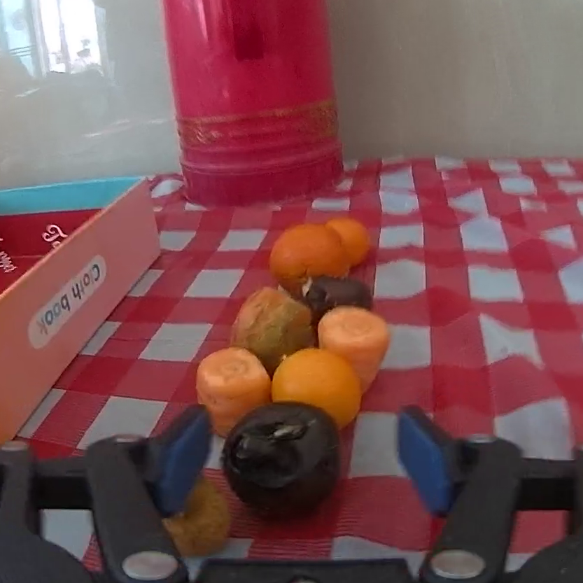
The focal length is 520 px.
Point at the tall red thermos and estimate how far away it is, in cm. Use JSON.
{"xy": [249, 29], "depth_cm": 35.1}
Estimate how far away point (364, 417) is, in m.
0.20
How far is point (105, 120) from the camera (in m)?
0.58
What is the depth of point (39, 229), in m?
0.37
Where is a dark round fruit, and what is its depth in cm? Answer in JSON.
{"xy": [282, 459], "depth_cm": 14.9}
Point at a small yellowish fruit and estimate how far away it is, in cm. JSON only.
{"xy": [200, 522], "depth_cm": 14.1}
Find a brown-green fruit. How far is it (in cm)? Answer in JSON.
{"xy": [274, 335], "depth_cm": 21.1}
